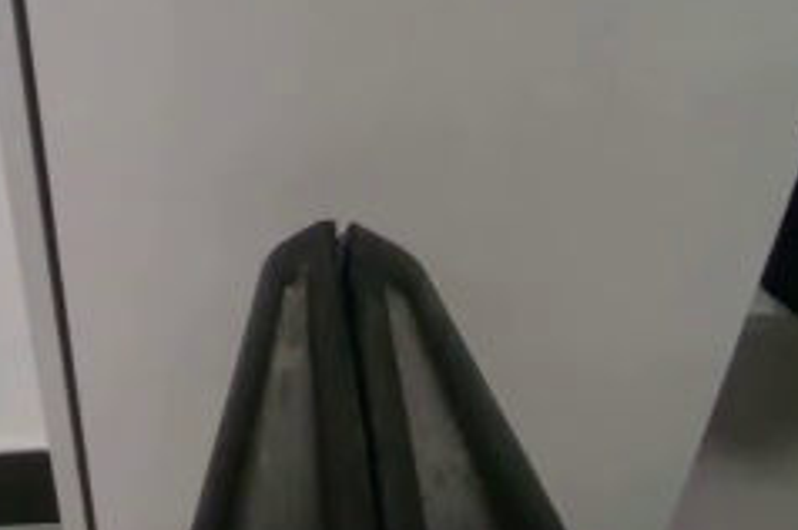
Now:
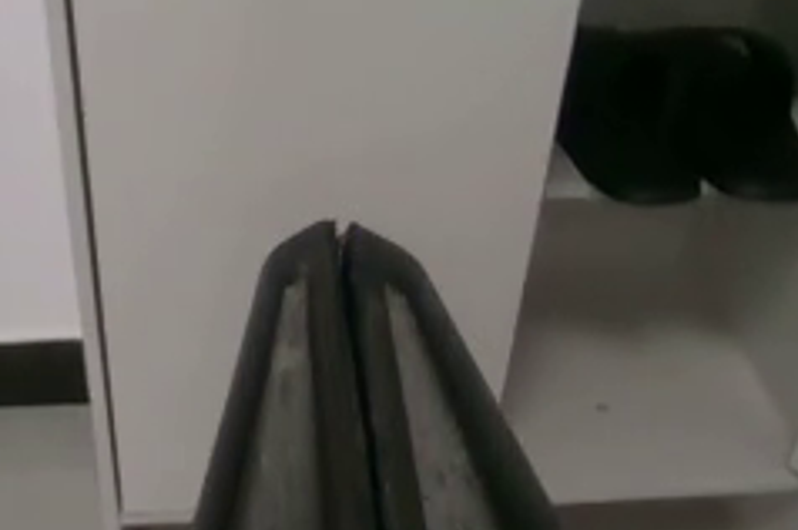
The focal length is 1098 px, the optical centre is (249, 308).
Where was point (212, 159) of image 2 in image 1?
[247, 306]
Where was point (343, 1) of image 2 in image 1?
[465, 68]
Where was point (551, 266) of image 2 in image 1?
hidden
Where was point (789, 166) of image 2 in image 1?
out of view
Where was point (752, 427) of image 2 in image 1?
out of view
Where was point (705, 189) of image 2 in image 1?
out of view
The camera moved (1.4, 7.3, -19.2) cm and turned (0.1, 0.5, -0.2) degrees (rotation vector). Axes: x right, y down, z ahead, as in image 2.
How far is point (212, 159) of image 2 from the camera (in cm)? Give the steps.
Match in image 1: (247, 306)
Lens distortion: small
Without the rotation = (247, 306) rotated by (-0.1, -0.5, 0.2) degrees = (237, 308)
Shift in y = 308 - 159 = 149 px
Pixels from centre = 308 - 308 = 0 px
Depth = (focal length · move down - pixels from centre · move ahead) / shift = (1098 · 7.3 - 0 · (-19.2)) / 149 = (8015.4 - 0) / 149 = 8015.4 / 149 = 53.8 cm
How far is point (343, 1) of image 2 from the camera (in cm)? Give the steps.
Match in image 1: (465, 68)
Lens distortion: small
Without the rotation = (465, 68) rotated by (-0.1, -0.5, 0.2) degrees = (456, 71)
Shift in x = 456 - 343 = 113 px
Pixels from centre = 456 - 249 = 207 px
Depth = (focal length · move right - pixels from centre · move ahead) / shift = (1098 · 1.4 - 207 · (-19.2)) / 113 = (1537.2 - (-3974.4)) / 113 = 5511.6 / 113 = 48.8 cm
